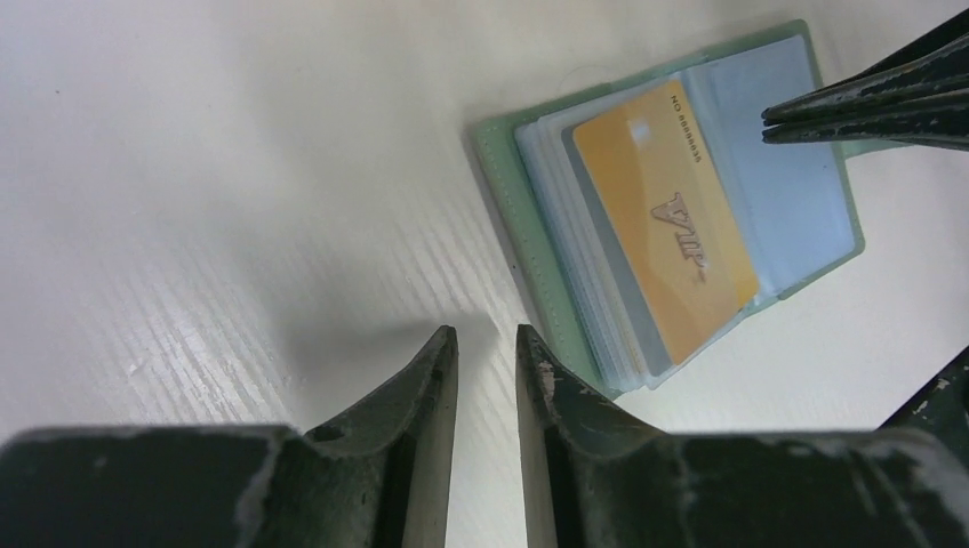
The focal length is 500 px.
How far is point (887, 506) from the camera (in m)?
0.030
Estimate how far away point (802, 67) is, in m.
0.208
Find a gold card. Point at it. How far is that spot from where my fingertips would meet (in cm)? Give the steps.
Where the fingertips would meet: pixel (485, 337), depth ≈ 14.9 cm
Gold card: pixel (640, 145), depth ≈ 16.1 cm
Forward = object depth - fingertip depth = 16.1 - 14.9 = 1.2 cm
Right of the fingertips ≈ 5.0 cm
Down from the fingertips ≈ -6.1 cm
Straight-line distance = √(forward² + right² + down²) = √(1.2² + 5.0² + (-6.1)²) = 8.0 cm
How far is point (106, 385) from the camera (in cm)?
12.6
